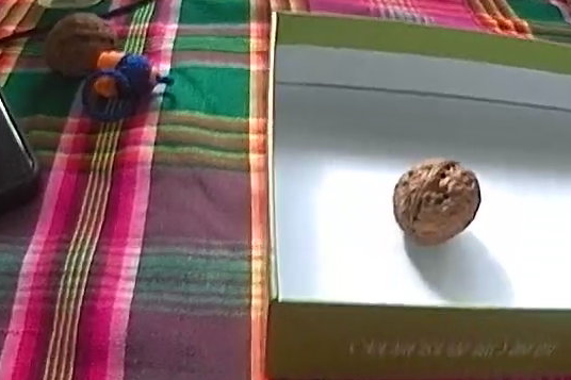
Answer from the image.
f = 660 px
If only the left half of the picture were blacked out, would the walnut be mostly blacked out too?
No
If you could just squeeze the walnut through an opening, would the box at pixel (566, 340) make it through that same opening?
No
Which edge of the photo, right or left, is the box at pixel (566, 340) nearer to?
Right
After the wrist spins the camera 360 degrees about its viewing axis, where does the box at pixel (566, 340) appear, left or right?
Right
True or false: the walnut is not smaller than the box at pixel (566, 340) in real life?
False
